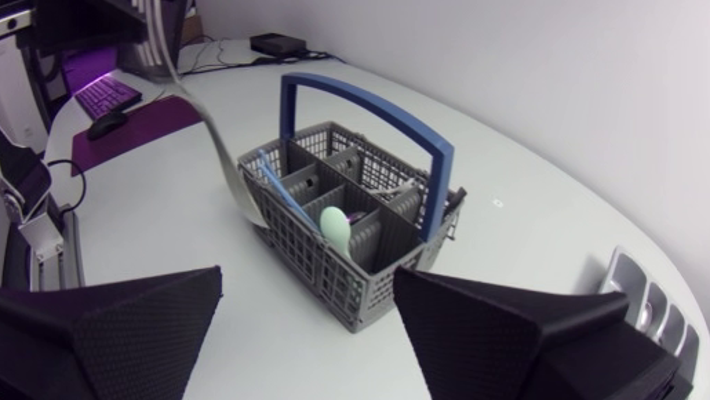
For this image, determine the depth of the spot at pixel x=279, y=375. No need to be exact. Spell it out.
Two hundred seventy-four millimetres.
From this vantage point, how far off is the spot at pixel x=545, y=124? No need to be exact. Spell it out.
Six hundred twenty-five millimetres.
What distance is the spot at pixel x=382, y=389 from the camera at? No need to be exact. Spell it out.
Two hundred seventy-four millimetres.
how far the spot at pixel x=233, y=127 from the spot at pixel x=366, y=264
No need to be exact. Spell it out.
Four hundred sixty-four millimetres.
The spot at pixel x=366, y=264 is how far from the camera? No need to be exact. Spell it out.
Three hundred thirty-seven millimetres.
